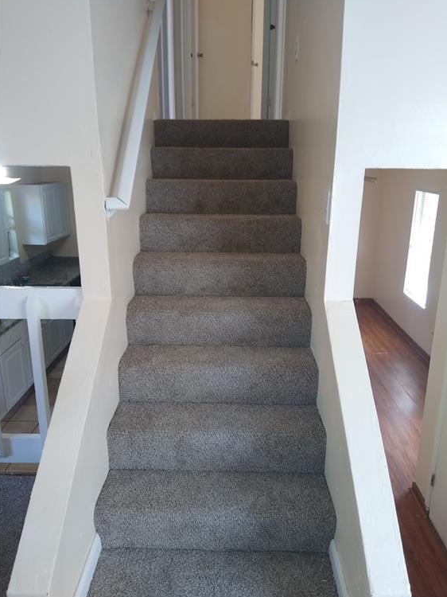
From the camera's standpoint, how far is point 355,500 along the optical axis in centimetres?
127

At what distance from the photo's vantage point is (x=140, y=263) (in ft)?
7.03

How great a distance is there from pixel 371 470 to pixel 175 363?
2.96ft

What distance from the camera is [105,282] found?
172 cm

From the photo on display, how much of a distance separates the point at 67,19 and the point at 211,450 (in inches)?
65.0

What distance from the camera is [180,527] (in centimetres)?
155

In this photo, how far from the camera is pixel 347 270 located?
1.65 m

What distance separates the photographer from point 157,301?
6.82ft

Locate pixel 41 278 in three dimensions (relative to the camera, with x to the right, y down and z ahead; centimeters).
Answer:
(-120, -13, 279)

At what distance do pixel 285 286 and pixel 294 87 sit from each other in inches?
48.4

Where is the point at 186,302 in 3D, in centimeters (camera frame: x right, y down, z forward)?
(-18, 2, 208)

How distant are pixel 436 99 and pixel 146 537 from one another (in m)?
1.87

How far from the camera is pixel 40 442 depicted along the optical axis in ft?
8.03

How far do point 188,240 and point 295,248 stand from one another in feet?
1.93

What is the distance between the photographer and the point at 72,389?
4.91ft

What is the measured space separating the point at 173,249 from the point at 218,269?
0.33 meters

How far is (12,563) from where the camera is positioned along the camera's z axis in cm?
186

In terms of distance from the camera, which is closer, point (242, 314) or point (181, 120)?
point (242, 314)

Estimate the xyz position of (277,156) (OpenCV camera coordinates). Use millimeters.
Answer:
(336, -877, 2599)

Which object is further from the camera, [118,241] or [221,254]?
[221,254]

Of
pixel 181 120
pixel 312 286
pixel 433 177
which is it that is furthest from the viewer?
pixel 433 177

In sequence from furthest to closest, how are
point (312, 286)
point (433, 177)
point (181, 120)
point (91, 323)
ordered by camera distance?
point (433, 177) → point (181, 120) → point (312, 286) → point (91, 323)
